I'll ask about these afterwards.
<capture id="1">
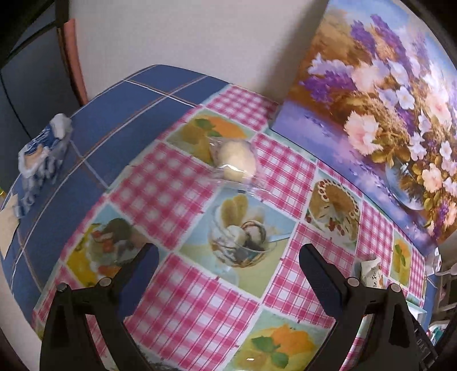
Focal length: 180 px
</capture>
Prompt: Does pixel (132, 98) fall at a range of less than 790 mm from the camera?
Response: Yes

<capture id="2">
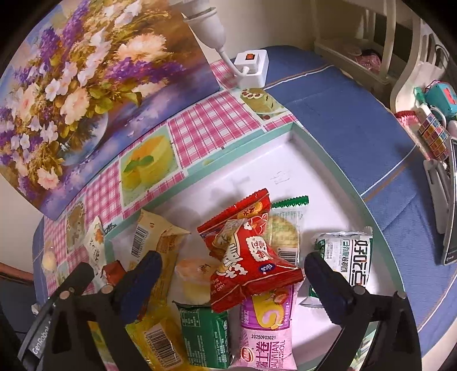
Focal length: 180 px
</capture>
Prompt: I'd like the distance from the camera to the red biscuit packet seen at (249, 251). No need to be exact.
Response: 108 mm

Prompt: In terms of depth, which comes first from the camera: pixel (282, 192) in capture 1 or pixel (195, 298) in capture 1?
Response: Pixel (195, 298) in capture 1

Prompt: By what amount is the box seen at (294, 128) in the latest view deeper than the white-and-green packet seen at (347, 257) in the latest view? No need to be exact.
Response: 60 mm

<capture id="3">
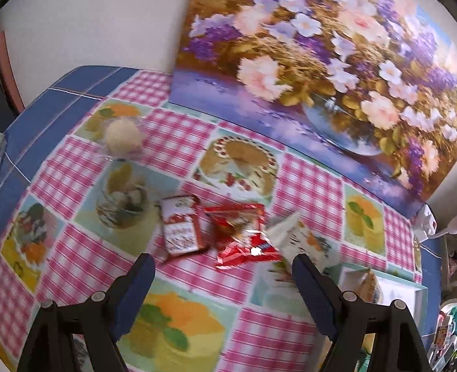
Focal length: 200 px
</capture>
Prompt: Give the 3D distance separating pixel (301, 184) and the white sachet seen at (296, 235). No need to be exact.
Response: 98 mm

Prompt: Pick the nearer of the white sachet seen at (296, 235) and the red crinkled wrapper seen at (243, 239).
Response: The red crinkled wrapper

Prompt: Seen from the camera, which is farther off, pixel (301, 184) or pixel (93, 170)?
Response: Pixel (301, 184)

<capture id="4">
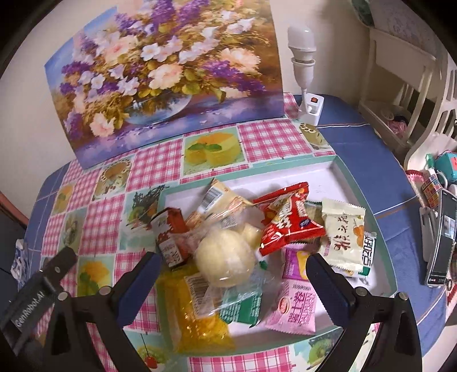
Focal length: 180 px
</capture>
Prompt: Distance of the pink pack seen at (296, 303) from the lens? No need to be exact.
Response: 145 mm

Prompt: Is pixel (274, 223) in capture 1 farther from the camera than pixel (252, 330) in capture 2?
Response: Yes

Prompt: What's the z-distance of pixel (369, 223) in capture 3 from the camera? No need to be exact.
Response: 291 mm

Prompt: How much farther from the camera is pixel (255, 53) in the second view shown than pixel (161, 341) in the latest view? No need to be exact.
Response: 52 mm

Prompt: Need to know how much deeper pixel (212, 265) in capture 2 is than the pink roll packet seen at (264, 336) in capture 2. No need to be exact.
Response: 59 mm

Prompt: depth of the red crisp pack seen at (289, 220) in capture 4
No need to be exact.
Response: 172 mm

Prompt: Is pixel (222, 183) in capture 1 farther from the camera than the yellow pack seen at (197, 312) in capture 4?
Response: Yes

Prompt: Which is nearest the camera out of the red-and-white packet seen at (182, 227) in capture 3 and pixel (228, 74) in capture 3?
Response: The red-and-white packet seen at (182, 227) in capture 3

